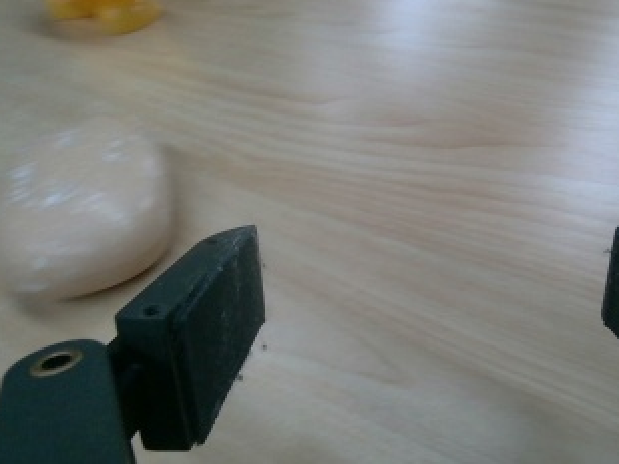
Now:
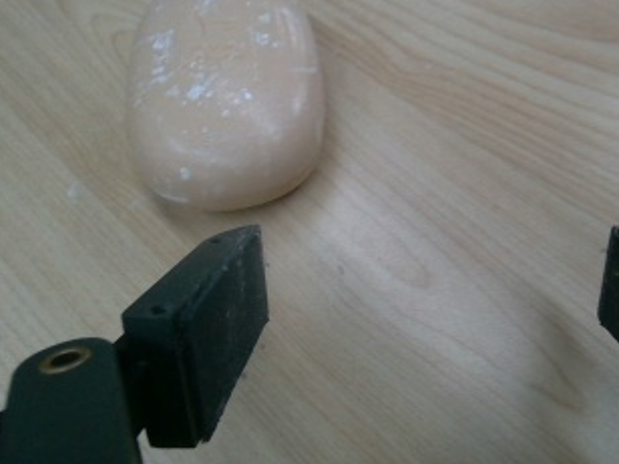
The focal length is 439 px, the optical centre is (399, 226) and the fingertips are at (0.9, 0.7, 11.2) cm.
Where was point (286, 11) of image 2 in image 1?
[134, 136]
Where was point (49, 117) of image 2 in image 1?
out of view
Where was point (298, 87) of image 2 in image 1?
[144, 184]
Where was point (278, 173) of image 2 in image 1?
[128, 250]
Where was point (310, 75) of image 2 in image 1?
[156, 176]
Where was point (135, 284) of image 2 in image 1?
out of view
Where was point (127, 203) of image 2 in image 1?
out of view
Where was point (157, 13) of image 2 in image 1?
[21, 152]
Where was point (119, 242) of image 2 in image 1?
out of view
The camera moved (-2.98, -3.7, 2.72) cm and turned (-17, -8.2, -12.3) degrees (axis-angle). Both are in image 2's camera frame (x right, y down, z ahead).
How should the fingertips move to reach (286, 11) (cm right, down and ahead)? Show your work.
Same point in image 1: (134, 136)
Lens distortion: small
Corrected for the turn = (134, 136) rotated by (17, 8.2, 12.3) degrees = (226, -53)
Shift in y = -53 - 11 = -64 px
Pixels from centre = -53 - 226 = -279 px
Depth = (focal length * move down - pixels from centre * move ahead) / shift = (439 * (-3.7) - (-279) * 2.72) / (-64) = (-1624.3 - (-758.88)) / (-64) = -865.42 / (-64) = 13.5 cm
Right of the camera = (x - centre x) * depth / focal length = (286 - 399) * 13.5 / 439 = -3.5 cm
Down from the camera = (y - centre y) * depth / focal length = (11 - 226) * 13.5 / 439 = -6.6 cm
From the fingertips = (right, down, depth) - fingertips = (-3.5, -6.6, 13.5) - (0.9, 0.7, 11.2) = (-4.4, -7.3, 2.3) cm
Would closing now pinch that exact spot? no
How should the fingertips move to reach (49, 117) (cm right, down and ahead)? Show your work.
Same point in image 1: out of view, so can't triangulate
Depth by eye ~ 14.8 cm
Right of the camera = (x - centre x) * depth / focal length = (49 - 399) * 14.8 / 439 = -11.8 cm
Down from the camera = (y - centre y) * depth / focal length = (117 - 226) * 14.8 / 439 = -3.7 cm
From the fingertips = (right, down, depth) - fingertips = (-11.8, -3.7, 14.8) - (0.9, 0.7, 11.2) = (-12.7, -4.4, 3.6) cm
Would closing now pinch that exact spot? no
